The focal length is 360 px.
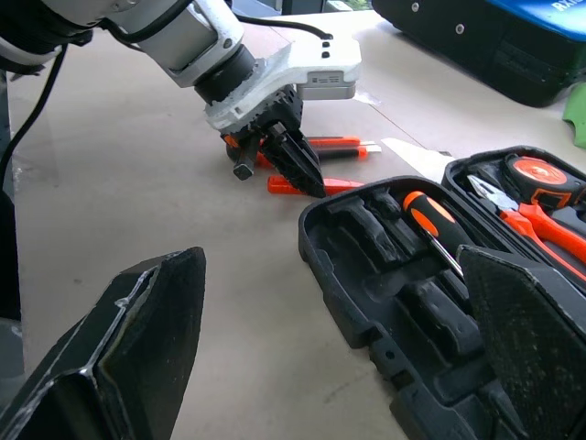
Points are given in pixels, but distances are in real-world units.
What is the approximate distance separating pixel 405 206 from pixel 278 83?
0.420 feet

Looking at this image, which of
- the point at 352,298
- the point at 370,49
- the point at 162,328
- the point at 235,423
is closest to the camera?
the point at 162,328

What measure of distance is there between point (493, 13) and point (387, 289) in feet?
1.278

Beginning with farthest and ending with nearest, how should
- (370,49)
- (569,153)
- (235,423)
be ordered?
(370,49), (569,153), (235,423)

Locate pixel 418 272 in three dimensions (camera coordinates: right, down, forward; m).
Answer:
(0.087, 0.034, 0.243)

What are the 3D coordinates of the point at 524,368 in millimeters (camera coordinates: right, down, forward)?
(48, 30, 73)

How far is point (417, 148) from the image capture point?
14.44 inches

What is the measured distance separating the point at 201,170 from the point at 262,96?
9.3 centimetres

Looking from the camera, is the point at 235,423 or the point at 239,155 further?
the point at 239,155

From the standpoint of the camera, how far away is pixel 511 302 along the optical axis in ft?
0.251

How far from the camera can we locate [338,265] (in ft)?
0.803

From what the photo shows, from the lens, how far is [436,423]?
17.5 centimetres

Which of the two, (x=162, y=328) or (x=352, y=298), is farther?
(x=352, y=298)

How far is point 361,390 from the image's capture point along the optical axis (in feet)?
0.650

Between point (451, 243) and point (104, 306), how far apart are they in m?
0.231

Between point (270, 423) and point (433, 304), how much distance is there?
0.112m

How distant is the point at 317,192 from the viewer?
294mm

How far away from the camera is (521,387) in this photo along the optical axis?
0.245 ft

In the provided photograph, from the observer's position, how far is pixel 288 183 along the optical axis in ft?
0.986

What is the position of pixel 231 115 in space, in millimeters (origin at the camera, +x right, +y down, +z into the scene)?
(-42, -77, 261)

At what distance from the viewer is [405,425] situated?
186mm

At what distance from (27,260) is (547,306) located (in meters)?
0.290
